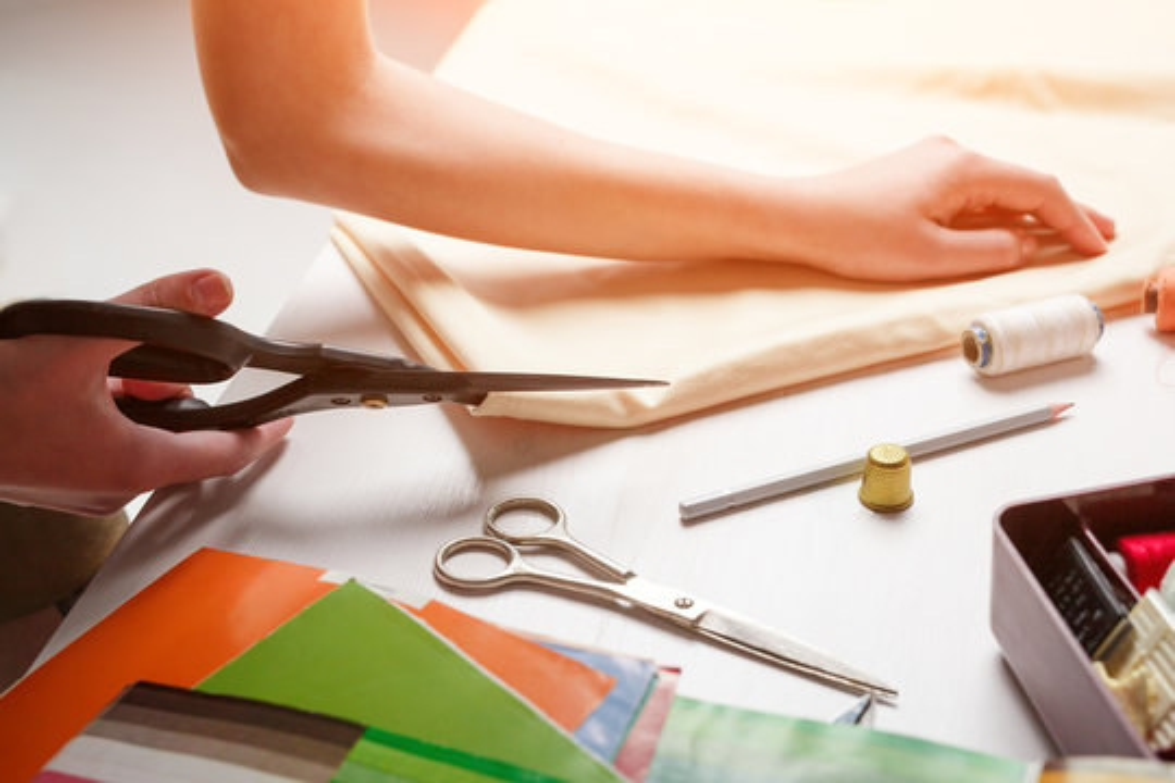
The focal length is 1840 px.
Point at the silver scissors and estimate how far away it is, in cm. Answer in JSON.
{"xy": [629, 594], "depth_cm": 66.9}
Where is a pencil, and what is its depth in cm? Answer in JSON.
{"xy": [858, 464], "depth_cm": 71.6}
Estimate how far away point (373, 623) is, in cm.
64.6
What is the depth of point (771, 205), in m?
0.822
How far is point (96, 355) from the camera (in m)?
0.707
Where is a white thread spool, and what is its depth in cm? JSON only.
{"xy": [1032, 336], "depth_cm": 75.0}
